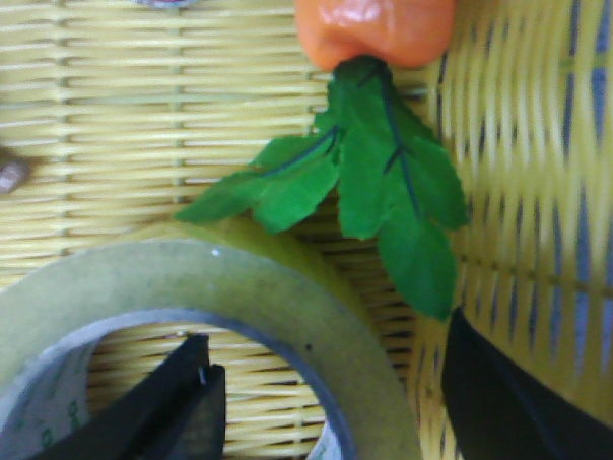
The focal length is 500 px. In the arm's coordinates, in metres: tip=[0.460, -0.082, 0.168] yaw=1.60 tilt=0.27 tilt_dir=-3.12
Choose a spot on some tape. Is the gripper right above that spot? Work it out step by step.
Tape: pixel (226, 274)
Going straight down, the gripper lands at: (334, 369)
Offset right in the picture: about -0.022 m
Offset up in the picture: about 0.025 m
Picture right, in the arm's axes = (cos(yaw), sin(yaw)) = (cos(1.60), sin(1.60)) = (-0.029, 1.000)
Picture up, in the arm's axes = (-sin(yaw), cos(yaw)) = (-1.000, -0.029)
Move = offset right * picture right + offset up * picture up = -0.022 * (-0.029, 1.000) + 0.025 * (-1.000, -0.029) = (-0.024, -0.023) m
Target = tip + move = (0.460, -0.082) + (-0.024, -0.023) = (0.436, -0.105) m
Length of the move = sqrt((-0.024)^2 + (-0.023)^2) = 0.033 m
Lined up (within 0.02 m)? 0.033 >= 0.02, so no
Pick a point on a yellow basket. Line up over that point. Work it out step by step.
Yellow basket: pixel (134, 104)
Going straight down, the gripper lands at: (334, 369)
Offset right in the picture: about -0.058 m
Offset up in the picture: about 0.070 m
Picture right, in the arm's axes = (cos(yaw), sin(yaw)) = (cos(1.60), sin(1.60)) = (-0.029, 1.000)
Picture up, in the arm's axes = (-sin(yaw), cos(yaw)) = (-1.000, -0.029)
Move = offset right * picture right + offset up * picture up = -0.058 * (-0.029, 1.000) + 0.070 * (-1.000, -0.029) = (-0.068, -0.060) m
Target = tip + move = (0.460, -0.082) + (-0.068, -0.060) = (0.392, -0.142) m
Length of the move = sqrt((-0.068)^2 + (-0.060)^2) = 0.091 m
Lined up to begin with (within 0.02 m)? 0.091 >= 0.02, so no
